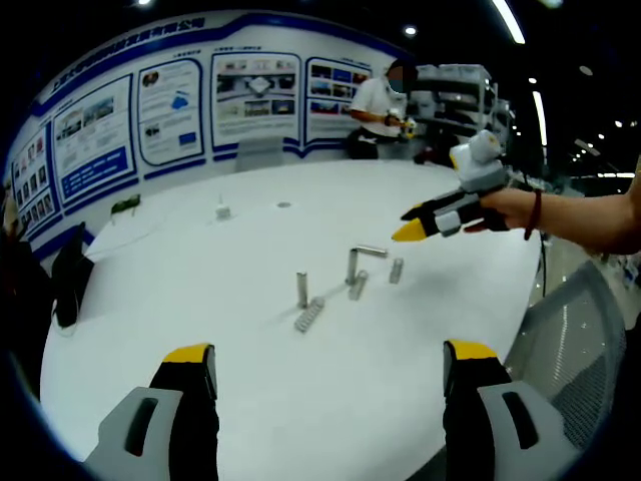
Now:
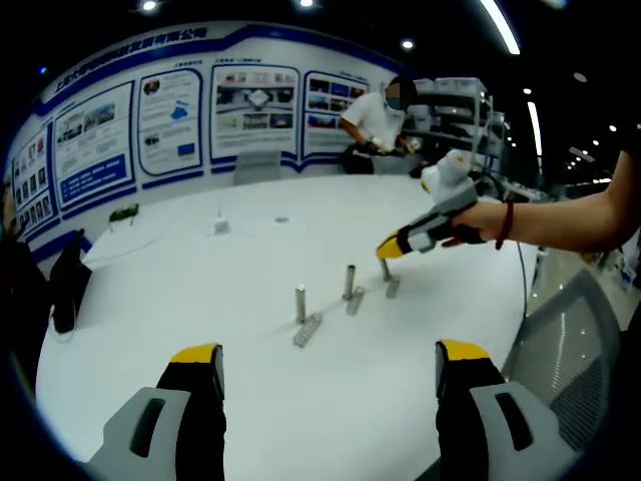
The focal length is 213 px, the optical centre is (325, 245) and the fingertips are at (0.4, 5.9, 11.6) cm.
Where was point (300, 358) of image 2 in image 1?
[302, 344]
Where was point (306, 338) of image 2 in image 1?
[308, 323]
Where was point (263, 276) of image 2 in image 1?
[265, 261]
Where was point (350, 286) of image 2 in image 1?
[352, 270]
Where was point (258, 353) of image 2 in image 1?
[259, 340]
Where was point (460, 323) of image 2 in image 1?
[465, 312]
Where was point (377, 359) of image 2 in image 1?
[380, 346]
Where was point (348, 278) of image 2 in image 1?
[350, 261]
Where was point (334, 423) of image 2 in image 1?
[335, 413]
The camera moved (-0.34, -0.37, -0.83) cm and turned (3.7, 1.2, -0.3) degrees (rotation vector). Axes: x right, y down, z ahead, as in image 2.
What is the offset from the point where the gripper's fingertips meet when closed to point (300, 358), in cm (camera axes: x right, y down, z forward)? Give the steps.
Same point in image 1: (302, 344)
Lens distortion: too large to triangulate
Depth ≈ 22.2 cm
Right of the camera ≈ -2.9 cm
Down from the camera ≈ 13.1 cm
Offset = (right, down, depth) - fingertips = (-2.9, 13.1, 22.2) - (0.4, 5.9, 11.6) = (-3.3, 7.2, 10.6) cm
Between the fingers? no
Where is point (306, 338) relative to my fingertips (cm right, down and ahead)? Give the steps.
Same point in image 1: (308, 323)
Lens distortion: small
Corrected for the turn = (308, 323) rotated by (-3.7, -1.2, 0.3) degrees = (303, 339)
Parallax in x = 303 - 306 = -3 px, too small to triangulate
Depth ≈ 24.6 cm
Right of the camera ≈ -2.4 cm
Down from the camera ≈ 11.5 cm
Offset = (right, down, depth) - fingertips = (-2.4, 11.5, 24.6) - (0.4, 5.9, 11.6) = (-2.8, 5.6, 13.0) cm
Between the fingers? no
